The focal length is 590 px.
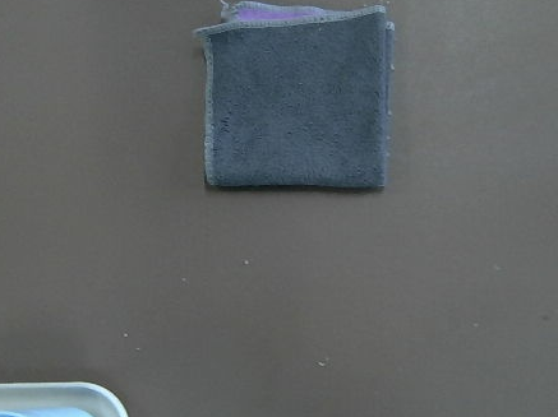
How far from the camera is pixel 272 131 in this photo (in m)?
0.40

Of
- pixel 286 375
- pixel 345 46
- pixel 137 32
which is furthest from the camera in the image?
pixel 137 32

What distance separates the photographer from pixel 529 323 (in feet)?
1.21

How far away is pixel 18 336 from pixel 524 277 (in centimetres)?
34.3

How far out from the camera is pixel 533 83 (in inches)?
15.61

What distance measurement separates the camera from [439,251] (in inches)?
15.13

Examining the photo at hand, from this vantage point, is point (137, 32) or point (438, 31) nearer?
point (438, 31)

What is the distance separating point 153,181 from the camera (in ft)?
1.37

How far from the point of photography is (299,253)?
0.40 metres

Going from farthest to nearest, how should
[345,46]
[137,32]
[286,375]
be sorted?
[137,32] > [345,46] > [286,375]

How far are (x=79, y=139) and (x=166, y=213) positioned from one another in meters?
0.09

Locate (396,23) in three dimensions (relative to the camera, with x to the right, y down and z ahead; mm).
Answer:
(82, -129, 416)

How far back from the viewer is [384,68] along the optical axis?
399 mm

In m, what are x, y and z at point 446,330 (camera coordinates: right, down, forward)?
(0.108, 0.079, 0.375)

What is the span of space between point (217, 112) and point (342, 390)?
8.03 inches

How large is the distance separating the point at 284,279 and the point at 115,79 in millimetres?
191

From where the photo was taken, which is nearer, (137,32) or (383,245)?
(383,245)

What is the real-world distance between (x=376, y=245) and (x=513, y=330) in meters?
0.10

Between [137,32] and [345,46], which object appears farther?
[137,32]

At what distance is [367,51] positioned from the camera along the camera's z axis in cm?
40.2

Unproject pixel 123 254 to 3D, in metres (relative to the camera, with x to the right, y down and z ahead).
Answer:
(-0.108, 0.032, 0.411)

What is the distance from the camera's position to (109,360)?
1.310 ft

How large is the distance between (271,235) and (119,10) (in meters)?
0.20
